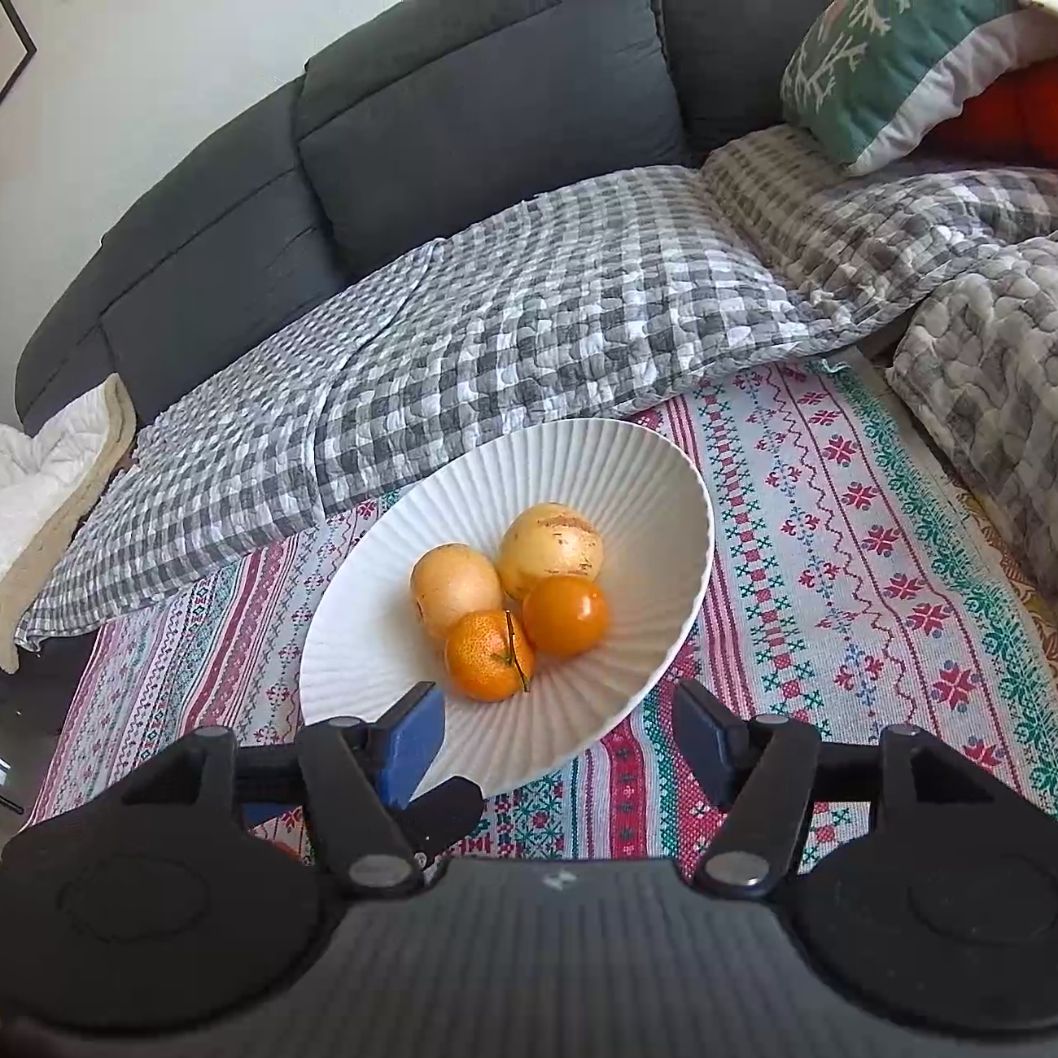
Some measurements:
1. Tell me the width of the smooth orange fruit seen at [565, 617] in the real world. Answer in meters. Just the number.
0.04
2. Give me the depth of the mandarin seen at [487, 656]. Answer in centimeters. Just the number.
24
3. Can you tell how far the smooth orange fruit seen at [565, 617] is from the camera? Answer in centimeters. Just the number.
24
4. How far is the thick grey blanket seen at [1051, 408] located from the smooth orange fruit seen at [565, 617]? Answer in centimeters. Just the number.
22
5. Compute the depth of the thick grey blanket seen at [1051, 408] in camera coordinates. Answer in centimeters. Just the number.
18
